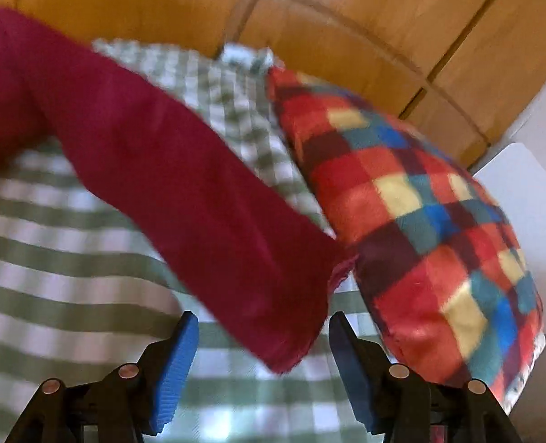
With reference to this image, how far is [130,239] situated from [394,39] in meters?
0.51

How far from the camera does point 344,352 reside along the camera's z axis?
0.305 feet

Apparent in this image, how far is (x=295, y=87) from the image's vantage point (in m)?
0.28

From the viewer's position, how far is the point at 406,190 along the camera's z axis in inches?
7.83

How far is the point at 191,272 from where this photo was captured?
5.14 inches

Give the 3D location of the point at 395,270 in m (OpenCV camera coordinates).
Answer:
(0.074, 0.028, 0.156)

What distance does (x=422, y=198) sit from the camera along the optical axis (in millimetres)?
201

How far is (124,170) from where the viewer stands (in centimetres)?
14.6

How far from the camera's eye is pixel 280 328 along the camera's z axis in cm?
12.6

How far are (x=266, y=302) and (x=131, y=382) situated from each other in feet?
0.26

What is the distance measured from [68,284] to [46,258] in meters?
0.02

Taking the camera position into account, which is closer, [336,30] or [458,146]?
[336,30]

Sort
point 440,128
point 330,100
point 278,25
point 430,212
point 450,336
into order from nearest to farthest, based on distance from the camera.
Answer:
point 450,336 < point 430,212 < point 330,100 < point 278,25 < point 440,128

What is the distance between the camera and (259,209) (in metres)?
0.17

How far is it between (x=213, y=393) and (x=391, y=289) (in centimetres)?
11.3

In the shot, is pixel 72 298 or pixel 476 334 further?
pixel 476 334

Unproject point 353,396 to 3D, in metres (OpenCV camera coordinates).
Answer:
(0.027, 0.058, 0.077)
